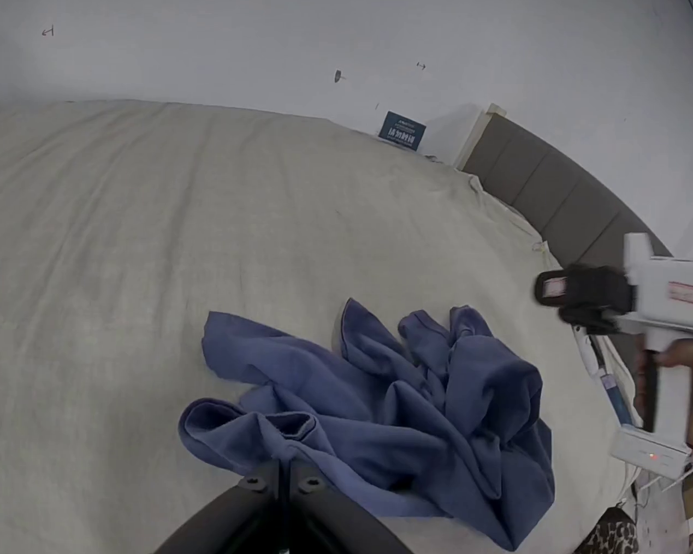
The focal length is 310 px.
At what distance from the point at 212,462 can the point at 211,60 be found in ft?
3.521

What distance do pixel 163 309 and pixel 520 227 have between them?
0.948m

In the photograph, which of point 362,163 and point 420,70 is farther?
point 420,70

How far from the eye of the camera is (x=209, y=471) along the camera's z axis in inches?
6.29

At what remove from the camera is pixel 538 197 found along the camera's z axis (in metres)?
0.865

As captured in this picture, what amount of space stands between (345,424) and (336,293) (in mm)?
164

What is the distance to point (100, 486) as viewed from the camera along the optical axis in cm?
11.6

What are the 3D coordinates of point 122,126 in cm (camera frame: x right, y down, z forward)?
(-44.5, -34.5, 49.2)

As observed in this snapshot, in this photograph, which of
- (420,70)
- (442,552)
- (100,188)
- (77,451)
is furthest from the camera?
(420,70)

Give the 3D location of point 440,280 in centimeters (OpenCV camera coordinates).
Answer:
(14.4, 0.2, 46.2)

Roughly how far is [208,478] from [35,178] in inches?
18.95

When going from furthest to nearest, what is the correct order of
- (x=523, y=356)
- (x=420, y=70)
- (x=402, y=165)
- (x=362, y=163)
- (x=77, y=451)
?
1. (x=420, y=70)
2. (x=402, y=165)
3. (x=362, y=163)
4. (x=523, y=356)
5. (x=77, y=451)

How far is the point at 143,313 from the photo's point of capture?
0.221 m

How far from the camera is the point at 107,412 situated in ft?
0.500

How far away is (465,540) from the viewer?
0.191m

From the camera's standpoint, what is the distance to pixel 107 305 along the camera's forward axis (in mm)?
210

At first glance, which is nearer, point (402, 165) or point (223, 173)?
point (223, 173)

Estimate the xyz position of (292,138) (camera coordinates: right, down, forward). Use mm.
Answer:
(-117, -340, 707)

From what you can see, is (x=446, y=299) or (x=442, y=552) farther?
(x=446, y=299)

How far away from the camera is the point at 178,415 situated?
178mm

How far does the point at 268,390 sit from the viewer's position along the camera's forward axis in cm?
21.6

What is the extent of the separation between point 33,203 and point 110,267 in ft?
0.618

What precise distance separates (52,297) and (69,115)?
67.5 cm
